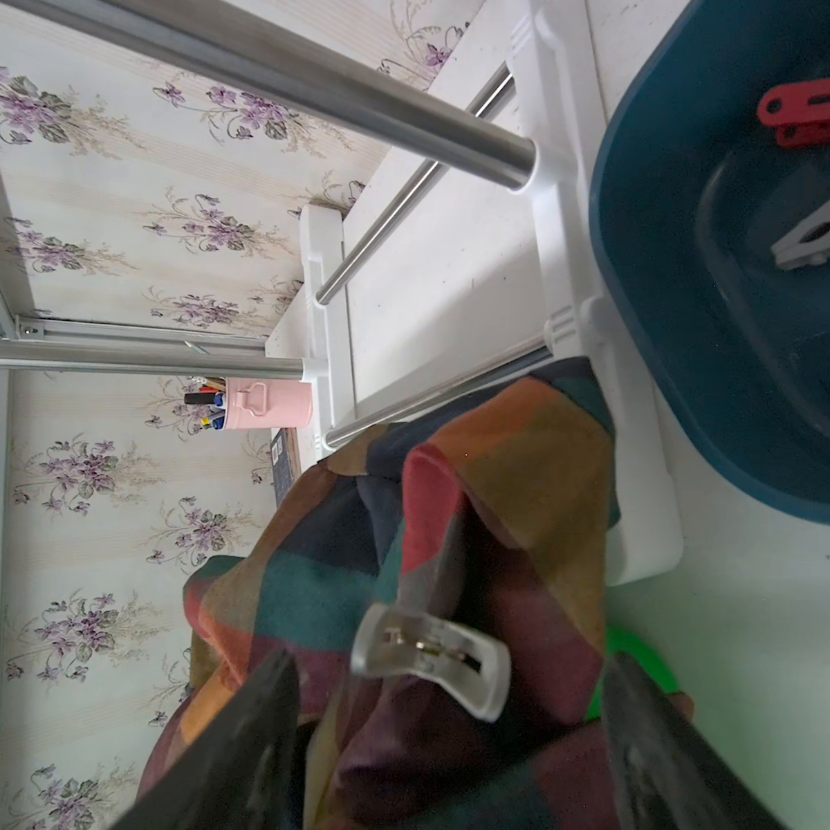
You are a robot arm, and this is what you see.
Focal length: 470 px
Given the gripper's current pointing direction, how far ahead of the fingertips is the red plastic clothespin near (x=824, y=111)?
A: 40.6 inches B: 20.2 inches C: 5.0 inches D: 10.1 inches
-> C
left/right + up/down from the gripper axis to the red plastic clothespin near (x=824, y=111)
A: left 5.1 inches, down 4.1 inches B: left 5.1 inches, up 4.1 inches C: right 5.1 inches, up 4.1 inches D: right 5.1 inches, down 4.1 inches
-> C
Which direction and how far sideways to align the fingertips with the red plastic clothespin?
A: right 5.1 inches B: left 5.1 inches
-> A
